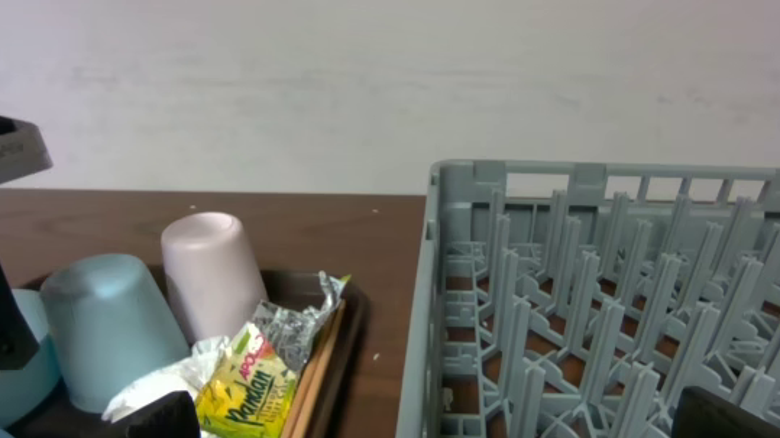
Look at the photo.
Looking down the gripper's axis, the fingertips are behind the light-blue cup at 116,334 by 16.4 centimeters.
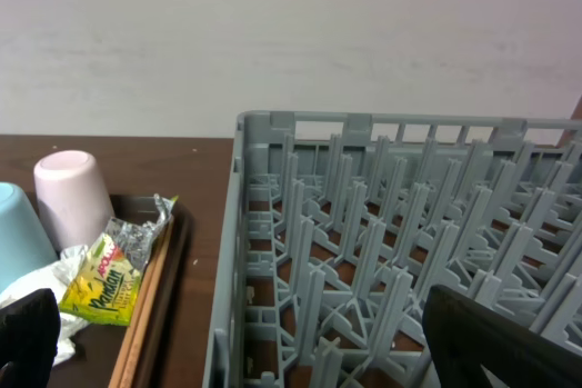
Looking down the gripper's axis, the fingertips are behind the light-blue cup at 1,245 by 16.5 centimeters.
